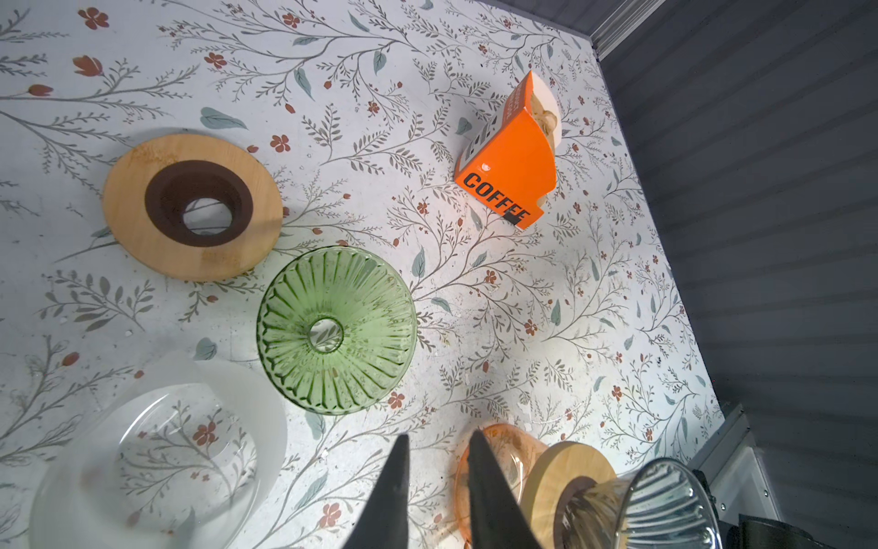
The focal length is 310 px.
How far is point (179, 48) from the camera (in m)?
0.253
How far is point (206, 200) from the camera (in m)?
0.238
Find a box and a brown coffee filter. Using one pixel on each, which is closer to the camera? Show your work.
Box: at (504, 170), depth ≈ 32.4 cm
Brown coffee filter: at (181, 168), depth ≈ 21.2 cm
Comparison: 21.2 < 32.4
Answer: brown coffee filter
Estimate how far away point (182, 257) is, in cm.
20.1
